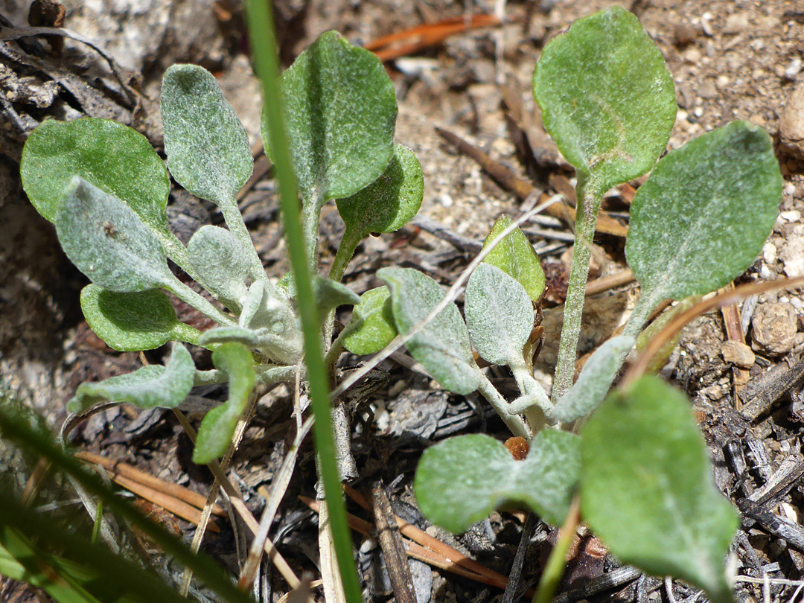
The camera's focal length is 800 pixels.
Prompt: Is point column 14, row 225 at less than 20 centimetres from the camera?
A: Yes B: No
Response: A: Yes

Prompt: Depth to the green leaf @ column 605, row 97, please.
A: 2.3 centimetres B: 1.1 centimetres C: 4.9 centimetres D: 10.4 centimetres
Response: D: 10.4 centimetres

Prompt: distance between the hairy stem @ column 576, row 284 and the brown twig @ column 148, row 481?
A: 2.6 centimetres B: 1.6 centimetres C: 6.9 centimetres D: 4.2 centimetres
Response: C: 6.9 centimetres

Prompt: Camera-to-small stone @ column 774, row 328 range?
A: 21.0 centimetres B: 3.6 centimetres C: 6.4 centimetres D: 11.6 centimetres
Response: D: 11.6 centimetres

Prompt: depth of the brown twig @ column 148, row 481
A: 11.9 centimetres B: 90.2 centimetres C: 23.4 centimetres D: 46.0 centimetres
Response: A: 11.9 centimetres

Prompt: Find the depth of the fuzzy silvery leaf @ column 704, row 213.
A: 19.1 centimetres B: 9.9 centimetres
Response: B: 9.9 centimetres

Prompt: Which one's further back, the hairy stem @ column 576, row 284 or point column 507, row 148?
A: the hairy stem @ column 576, row 284 B: point column 507, row 148
Response: B: point column 507, row 148

Prompt: Relative to point column 651, row 288, how far back does point column 428, row 153 sit?
A: 6.9 centimetres B: 3.3 centimetres C: 4.8 centimetres
Response: C: 4.8 centimetres

